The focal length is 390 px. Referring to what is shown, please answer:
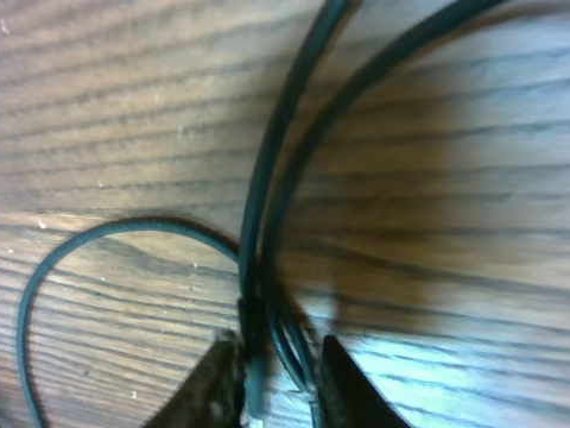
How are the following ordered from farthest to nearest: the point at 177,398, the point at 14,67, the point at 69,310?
the point at 69,310
the point at 14,67
the point at 177,398

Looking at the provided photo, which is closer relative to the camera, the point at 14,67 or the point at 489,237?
the point at 489,237

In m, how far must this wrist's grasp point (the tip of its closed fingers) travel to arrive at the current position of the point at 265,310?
0.02

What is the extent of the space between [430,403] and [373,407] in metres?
0.05

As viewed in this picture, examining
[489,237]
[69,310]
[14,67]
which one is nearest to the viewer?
[489,237]

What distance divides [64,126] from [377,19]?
3.58 inches

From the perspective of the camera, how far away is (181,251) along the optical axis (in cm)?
11.3

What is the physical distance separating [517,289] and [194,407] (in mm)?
76

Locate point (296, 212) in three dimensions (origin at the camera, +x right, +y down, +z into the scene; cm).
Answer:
(0.3, 0.0, 9.9)

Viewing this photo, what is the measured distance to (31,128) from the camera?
11.6 centimetres

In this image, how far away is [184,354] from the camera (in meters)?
0.12

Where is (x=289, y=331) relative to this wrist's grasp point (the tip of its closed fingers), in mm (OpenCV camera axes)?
(1, -2, 13)

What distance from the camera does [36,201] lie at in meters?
0.12

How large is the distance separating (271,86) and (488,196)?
2.22 inches

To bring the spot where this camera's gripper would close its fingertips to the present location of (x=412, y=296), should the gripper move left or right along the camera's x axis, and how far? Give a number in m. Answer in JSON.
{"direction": "right", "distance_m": 0.032}

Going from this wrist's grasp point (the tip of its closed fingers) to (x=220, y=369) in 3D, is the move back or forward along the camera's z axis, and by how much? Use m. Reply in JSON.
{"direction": "back", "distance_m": 0.021}

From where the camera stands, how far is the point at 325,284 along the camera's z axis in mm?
103

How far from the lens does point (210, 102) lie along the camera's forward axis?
98 millimetres

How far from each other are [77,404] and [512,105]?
170 mm

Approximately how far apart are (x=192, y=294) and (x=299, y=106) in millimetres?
63

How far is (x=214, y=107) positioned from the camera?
0.322 ft

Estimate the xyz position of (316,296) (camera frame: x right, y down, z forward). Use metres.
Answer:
(0.009, 0.022, 0.104)

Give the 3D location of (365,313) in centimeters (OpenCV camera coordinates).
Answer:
(2.1, 2.6, 10.2)

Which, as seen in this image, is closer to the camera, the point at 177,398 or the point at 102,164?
the point at 177,398

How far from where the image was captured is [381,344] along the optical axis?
103mm

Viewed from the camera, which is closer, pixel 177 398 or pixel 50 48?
pixel 177 398

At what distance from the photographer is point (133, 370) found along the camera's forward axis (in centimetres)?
13.1
